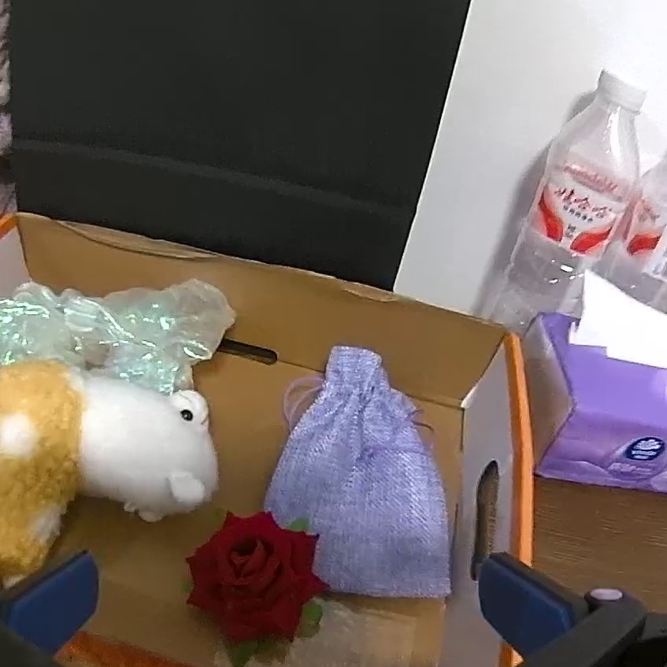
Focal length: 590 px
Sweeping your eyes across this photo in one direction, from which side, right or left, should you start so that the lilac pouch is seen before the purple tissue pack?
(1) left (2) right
(1)

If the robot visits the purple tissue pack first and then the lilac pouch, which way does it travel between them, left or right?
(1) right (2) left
(2)

